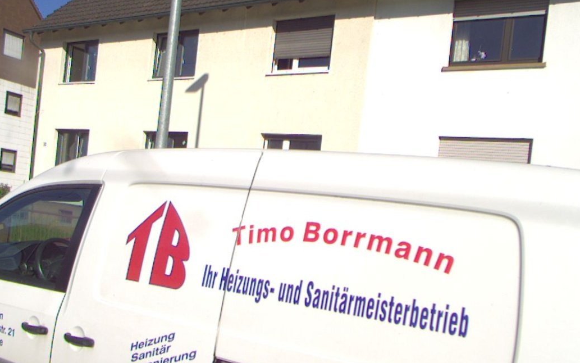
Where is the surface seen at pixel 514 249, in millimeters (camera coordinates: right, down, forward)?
(695, 206, 1745)

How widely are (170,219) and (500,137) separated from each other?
9934mm

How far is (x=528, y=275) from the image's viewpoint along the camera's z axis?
5.59ft

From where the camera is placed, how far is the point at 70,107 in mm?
17470

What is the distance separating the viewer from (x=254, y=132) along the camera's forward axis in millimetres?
13858

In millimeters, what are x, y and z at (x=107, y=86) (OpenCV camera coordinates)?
(-5498, -2716, 16670)

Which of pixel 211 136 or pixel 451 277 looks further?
pixel 211 136

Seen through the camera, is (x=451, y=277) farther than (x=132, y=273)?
No

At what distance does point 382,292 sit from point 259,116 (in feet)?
40.0

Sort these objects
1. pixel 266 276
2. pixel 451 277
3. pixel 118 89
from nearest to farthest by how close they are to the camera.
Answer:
pixel 451 277
pixel 266 276
pixel 118 89

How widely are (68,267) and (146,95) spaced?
13972 mm

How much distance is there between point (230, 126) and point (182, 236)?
12.1 metres

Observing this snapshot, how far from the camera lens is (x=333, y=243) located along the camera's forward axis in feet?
6.63

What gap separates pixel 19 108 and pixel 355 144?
21.3m

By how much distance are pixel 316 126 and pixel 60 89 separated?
940 centimetres

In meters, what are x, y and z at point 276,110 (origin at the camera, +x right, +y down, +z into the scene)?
(-0.34, -1.63, 13.61)

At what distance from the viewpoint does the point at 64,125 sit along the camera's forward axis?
17506 mm

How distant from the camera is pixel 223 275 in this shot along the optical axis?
7.07 ft

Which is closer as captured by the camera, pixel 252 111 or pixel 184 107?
pixel 252 111

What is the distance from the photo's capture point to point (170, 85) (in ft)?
23.5

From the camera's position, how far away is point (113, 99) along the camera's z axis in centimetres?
1651

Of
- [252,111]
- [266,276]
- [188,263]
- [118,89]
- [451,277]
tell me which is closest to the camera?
[451,277]

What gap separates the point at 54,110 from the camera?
58.5ft
